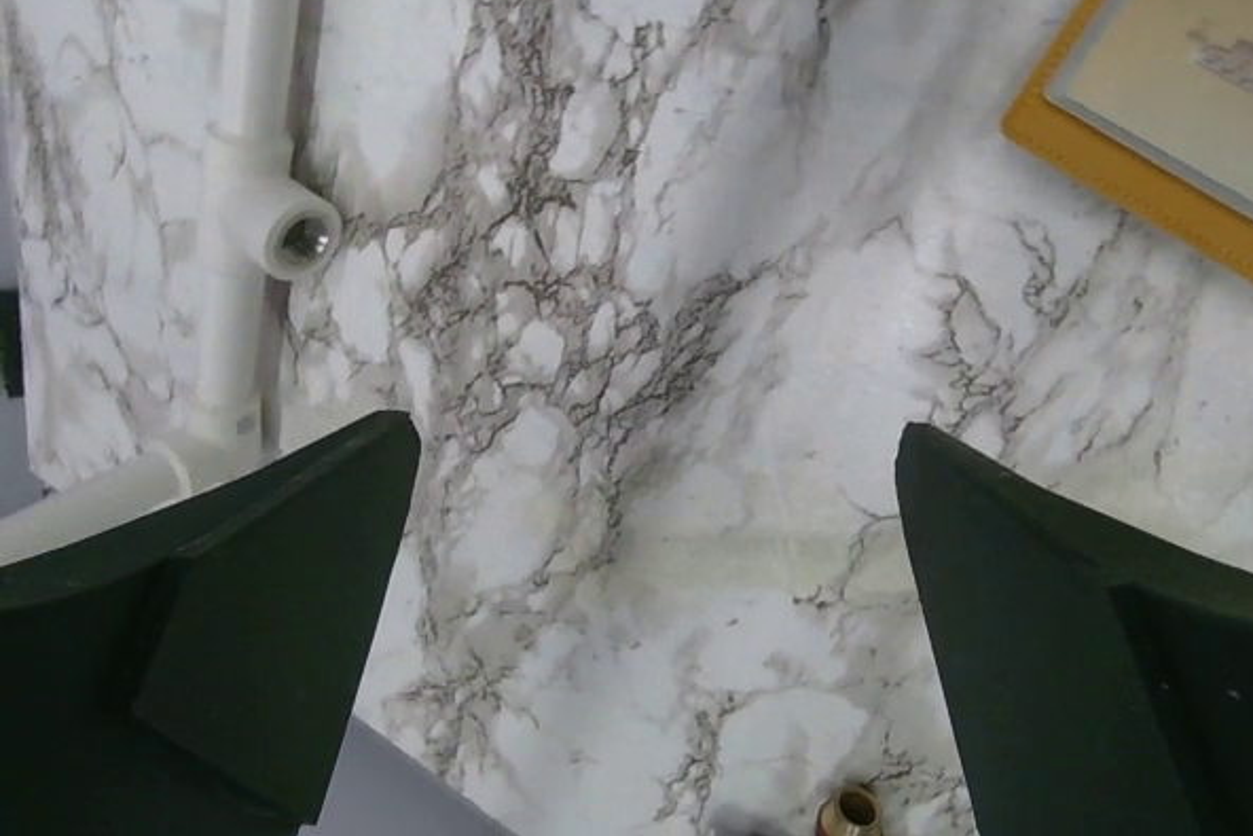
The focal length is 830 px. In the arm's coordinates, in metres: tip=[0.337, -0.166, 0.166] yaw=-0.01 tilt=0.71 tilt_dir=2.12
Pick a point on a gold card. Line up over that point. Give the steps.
Gold card: at (1215, 64)
Going straight down, the gripper lands at: (852, 277)
Offset right in the picture: about 0.094 m
Offset up in the picture: about 0.067 m
Picture right, in the arm's axes = (cos(yaw), sin(yaw)) = (cos(-0.01), sin(-0.01)) = (1.000, -0.010)
Picture up, in the arm's axes = (-sin(yaw), cos(yaw)) = (0.010, 1.000)
Move = offset right * picture right + offset up * picture up = 0.094 * (1.000, -0.010) + 0.067 * (0.010, 1.000) = (0.095, 0.066) m
Target = tip + move = (0.337, -0.166) + (0.095, 0.066) = (0.432, -0.100) m
Distance to move = sqrt(0.095^2 + 0.066^2) = 0.116 m
Lined up to begin with (within 0.02 m)? 0.116 >= 0.02, so no
